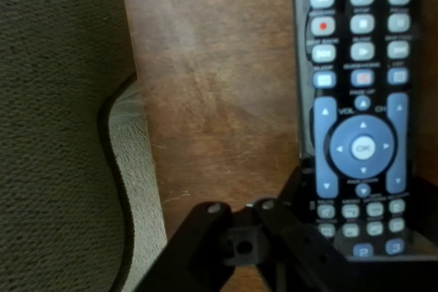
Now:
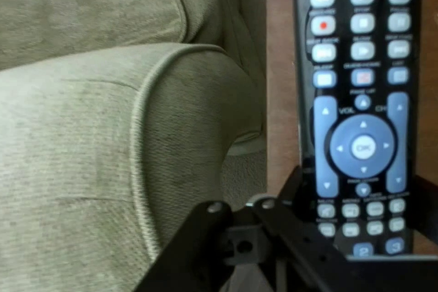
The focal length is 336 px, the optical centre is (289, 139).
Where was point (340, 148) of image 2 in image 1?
moved
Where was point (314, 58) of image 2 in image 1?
moved
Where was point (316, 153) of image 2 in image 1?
moved
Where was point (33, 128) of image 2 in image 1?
out of view
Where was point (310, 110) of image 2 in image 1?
moved
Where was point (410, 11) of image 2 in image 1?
moved
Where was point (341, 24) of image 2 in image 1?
moved
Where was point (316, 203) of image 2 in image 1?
moved
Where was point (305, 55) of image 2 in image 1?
moved
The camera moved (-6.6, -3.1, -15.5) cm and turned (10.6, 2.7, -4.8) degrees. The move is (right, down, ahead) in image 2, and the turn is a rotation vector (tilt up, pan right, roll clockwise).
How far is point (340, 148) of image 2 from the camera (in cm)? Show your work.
Match in image 1: it moved, so can't triangulate
Estimated depth ≈ 14.2 cm
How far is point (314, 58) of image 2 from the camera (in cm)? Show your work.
Match in image 1: it moved, so can't triangulate
Estimated depth ≈ 13.8 cm
